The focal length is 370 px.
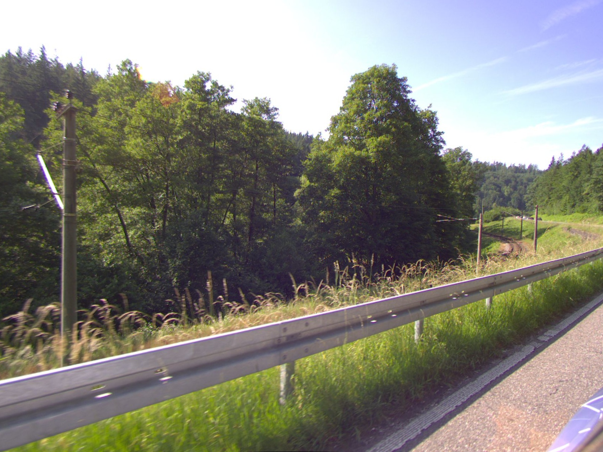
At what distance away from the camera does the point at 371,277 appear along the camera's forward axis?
43.3 meters

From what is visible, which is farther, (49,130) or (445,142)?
(445,142)

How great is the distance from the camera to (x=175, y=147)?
120ft

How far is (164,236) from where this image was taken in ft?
95.9

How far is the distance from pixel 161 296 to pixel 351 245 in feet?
73.1

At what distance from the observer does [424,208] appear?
160 ft

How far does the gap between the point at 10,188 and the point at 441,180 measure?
5371 cm

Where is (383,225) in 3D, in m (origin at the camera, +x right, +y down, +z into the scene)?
(9.51, -0.10, 43.38)

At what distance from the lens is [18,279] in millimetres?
21065

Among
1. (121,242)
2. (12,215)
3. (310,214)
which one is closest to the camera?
(12,215)

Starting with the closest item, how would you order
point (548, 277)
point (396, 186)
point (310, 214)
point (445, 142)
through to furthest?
point (548, 277), point (396, 186), point (310, 214), point (445, 142)

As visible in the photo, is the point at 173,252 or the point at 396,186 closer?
the point at 173,252

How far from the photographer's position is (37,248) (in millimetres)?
22527

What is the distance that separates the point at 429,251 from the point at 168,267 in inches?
1270

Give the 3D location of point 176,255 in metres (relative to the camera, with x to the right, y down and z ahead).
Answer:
(-9.18, 2.07, 27.29)

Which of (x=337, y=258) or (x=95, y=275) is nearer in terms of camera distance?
(x=95, y=275)

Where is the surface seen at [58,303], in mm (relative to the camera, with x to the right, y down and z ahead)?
(-14494, 4434, 22107)

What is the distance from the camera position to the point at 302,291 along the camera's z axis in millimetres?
33510

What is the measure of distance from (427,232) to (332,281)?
49.1 feet

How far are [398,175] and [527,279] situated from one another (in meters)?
41.0

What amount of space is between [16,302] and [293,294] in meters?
21.4

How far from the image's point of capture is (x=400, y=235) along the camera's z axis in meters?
46.1

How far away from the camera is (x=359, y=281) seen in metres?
42.7
